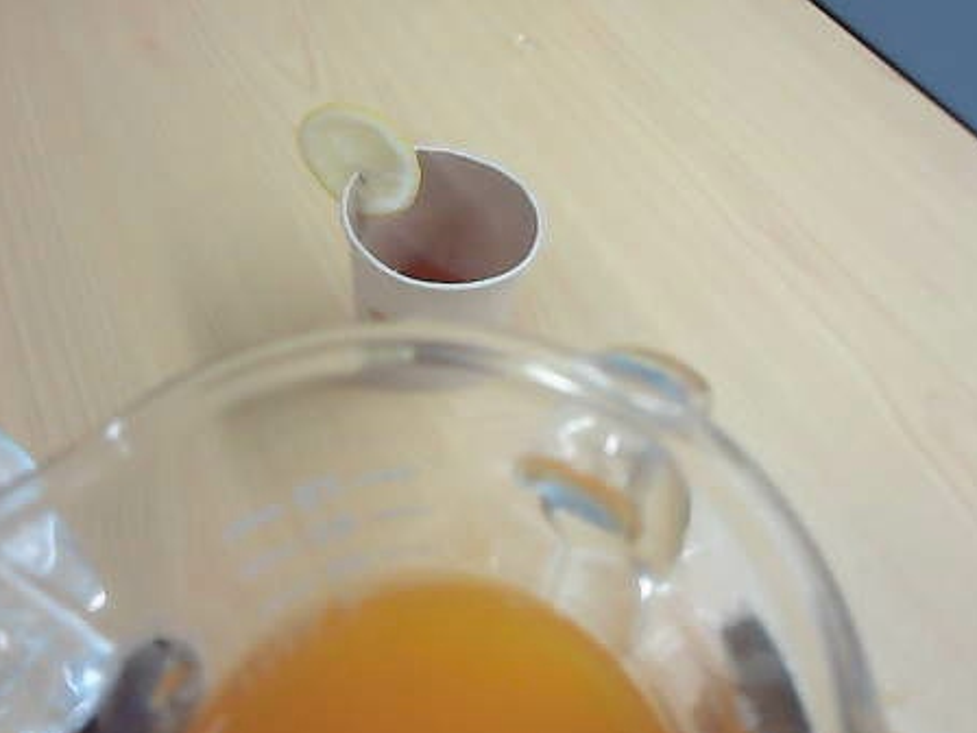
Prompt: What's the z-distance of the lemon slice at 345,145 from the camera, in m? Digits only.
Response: 0.369

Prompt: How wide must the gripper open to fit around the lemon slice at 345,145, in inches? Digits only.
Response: 2.0

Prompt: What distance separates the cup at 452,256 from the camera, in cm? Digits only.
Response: 41.8

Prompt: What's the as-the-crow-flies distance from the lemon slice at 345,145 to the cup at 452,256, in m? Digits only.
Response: 0.073

